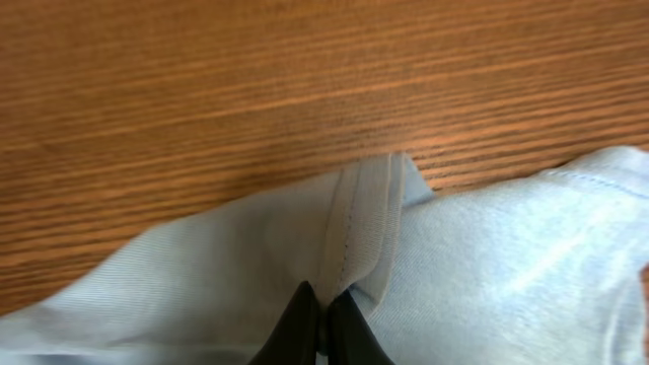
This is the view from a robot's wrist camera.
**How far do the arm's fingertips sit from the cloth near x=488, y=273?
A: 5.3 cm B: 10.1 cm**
A

